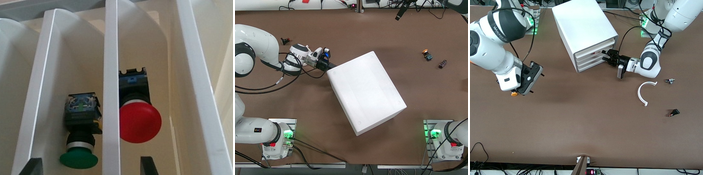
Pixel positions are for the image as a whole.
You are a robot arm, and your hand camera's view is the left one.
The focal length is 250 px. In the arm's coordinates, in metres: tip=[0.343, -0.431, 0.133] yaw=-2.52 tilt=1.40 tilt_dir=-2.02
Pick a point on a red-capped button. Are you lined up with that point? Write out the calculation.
Red-capped button: at (139, 113)
Spot straight below the gripper: (92, 168)
Error right in the picture ≈ 0.018 m
Error up in the picture ≈ 0.039 m
Picture right, in the arm's axes = (cos(yaw), sin(yaw)) = (cos(-2.52), sin(-2.52)) = (-0.813, -0.582)
Picture up, in the arm's axes = (-sin(yaw), cos(yaw)) = (0.582, -0.813)
Move = error right × picture right + error up × picture up = 0.018 × (-0.813, -0.582) + 0.039 × (0.582, -0.813) = (0.008, -0.042) m
Target = tip + move = (0.343, -0.431) + (0.008, -0.042) = (0.351, -0.473) m
Length of the move = √(0.008² + (-0.042)²) = 0.043 m
Lined up (within 0.02 m)? 0.043 ≥ 0.02, so no
